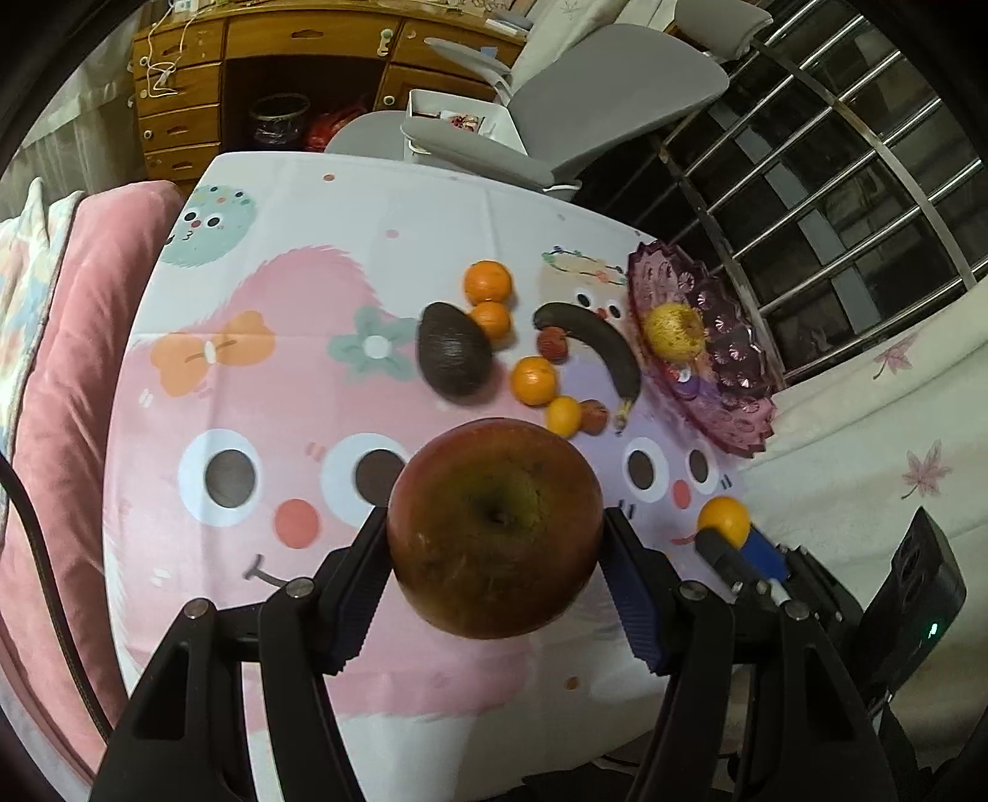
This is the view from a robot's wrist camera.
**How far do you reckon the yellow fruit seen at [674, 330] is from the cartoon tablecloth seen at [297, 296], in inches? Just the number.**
14.6

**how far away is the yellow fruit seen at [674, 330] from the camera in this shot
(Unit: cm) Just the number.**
36.9

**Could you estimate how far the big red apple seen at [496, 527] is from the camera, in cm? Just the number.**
8.5

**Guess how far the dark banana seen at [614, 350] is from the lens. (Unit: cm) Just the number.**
36.1

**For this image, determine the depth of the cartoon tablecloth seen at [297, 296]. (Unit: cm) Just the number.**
27.3

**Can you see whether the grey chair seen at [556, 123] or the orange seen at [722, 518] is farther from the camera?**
grey chair

